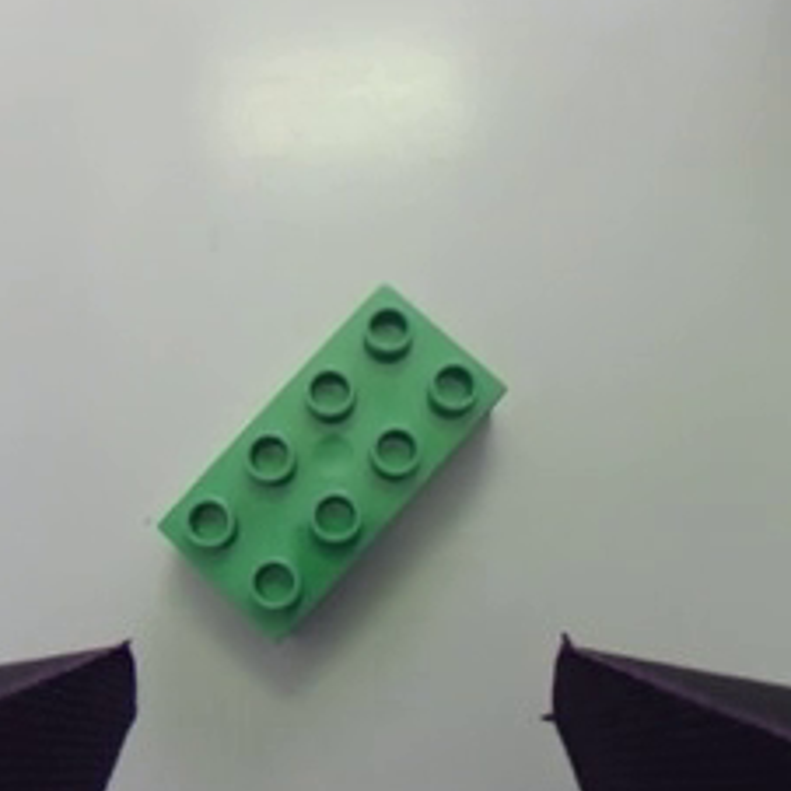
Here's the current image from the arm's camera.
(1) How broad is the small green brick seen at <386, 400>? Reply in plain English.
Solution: It measures about 0.031 m.
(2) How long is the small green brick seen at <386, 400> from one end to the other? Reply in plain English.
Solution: Maybe 0.061 m.
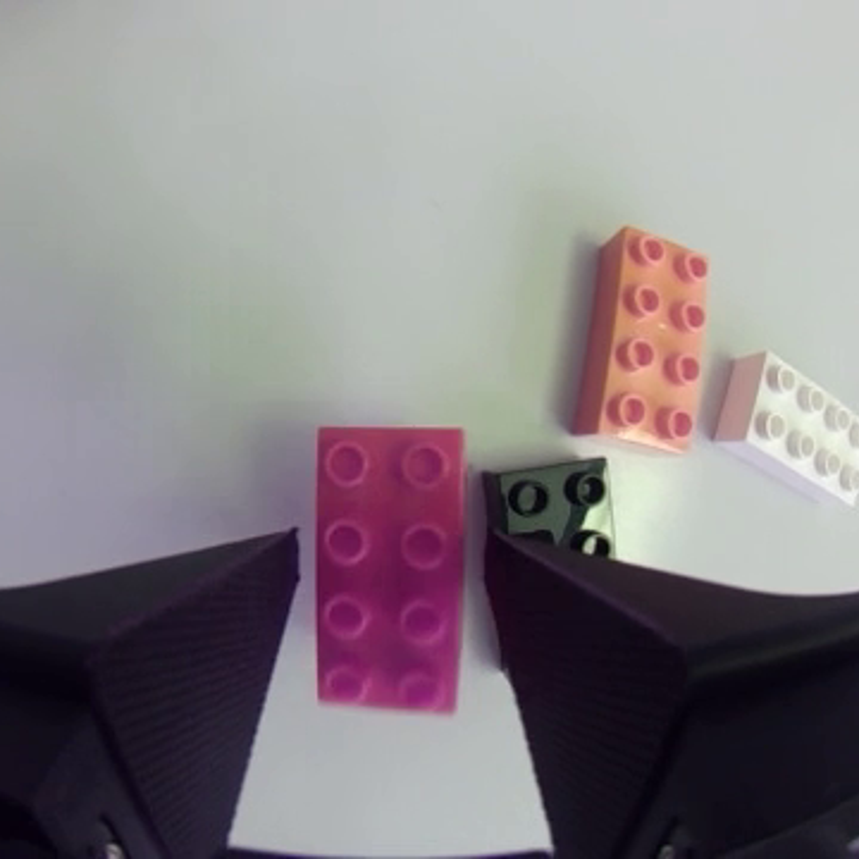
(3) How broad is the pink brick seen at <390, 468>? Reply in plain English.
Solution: It measures about 0.036 m.
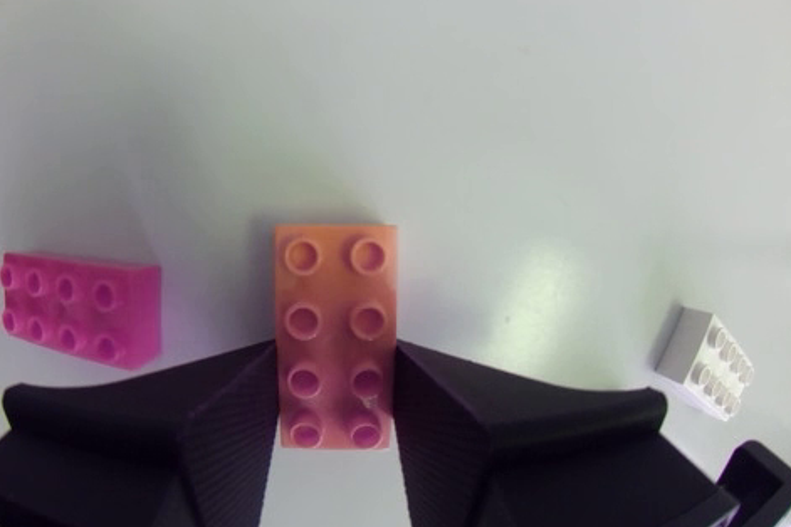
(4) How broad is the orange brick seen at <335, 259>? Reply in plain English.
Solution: It measures about 0.033 m.
